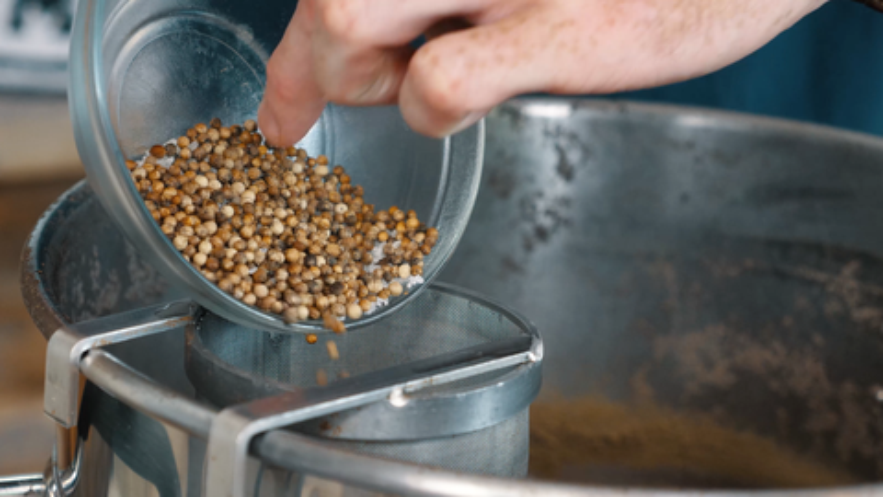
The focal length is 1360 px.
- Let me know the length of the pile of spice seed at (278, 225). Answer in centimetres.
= 8.5
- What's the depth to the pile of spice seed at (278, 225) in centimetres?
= 37.1
